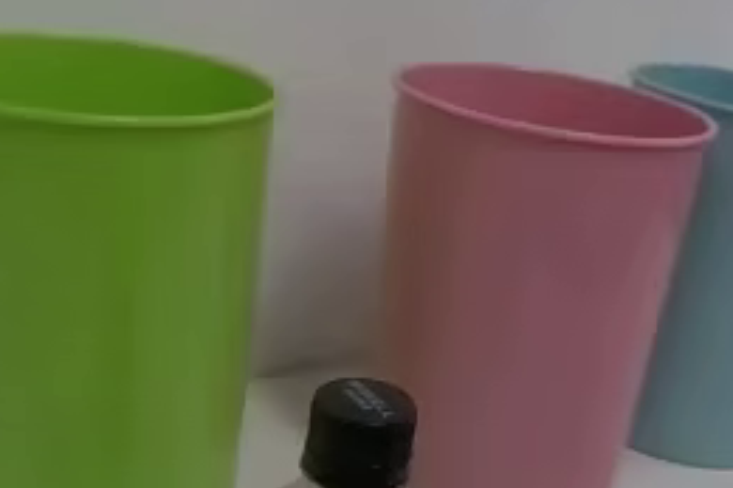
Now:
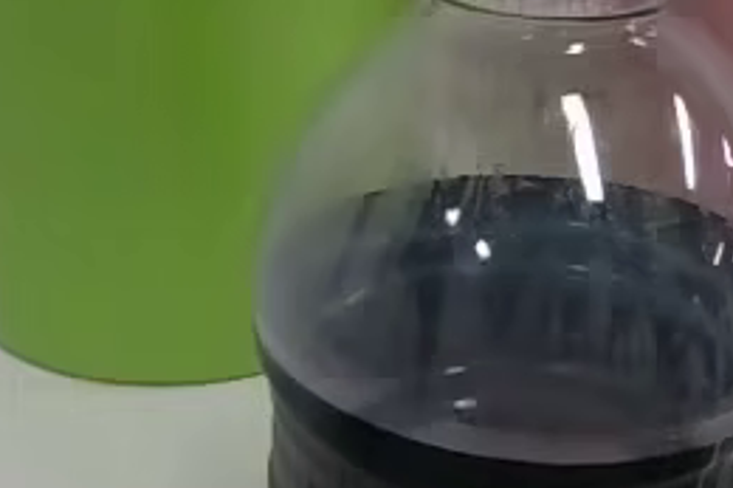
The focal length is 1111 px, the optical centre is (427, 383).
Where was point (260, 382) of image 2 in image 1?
out of view
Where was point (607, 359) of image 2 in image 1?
out of view
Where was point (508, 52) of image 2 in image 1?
out of view
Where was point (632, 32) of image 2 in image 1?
out of view
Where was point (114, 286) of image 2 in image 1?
out of view
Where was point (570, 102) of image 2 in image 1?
out of view
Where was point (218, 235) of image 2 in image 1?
out of view
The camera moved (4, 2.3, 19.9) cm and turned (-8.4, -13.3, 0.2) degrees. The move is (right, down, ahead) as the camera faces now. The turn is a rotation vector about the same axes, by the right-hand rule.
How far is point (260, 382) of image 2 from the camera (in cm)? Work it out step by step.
In image 1: out of view, so can't triangulate
Depth: about 33.1 cm
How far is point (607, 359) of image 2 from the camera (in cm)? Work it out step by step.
In image 1: out of view, so can't triangulate
Depth: about 11.1 cm
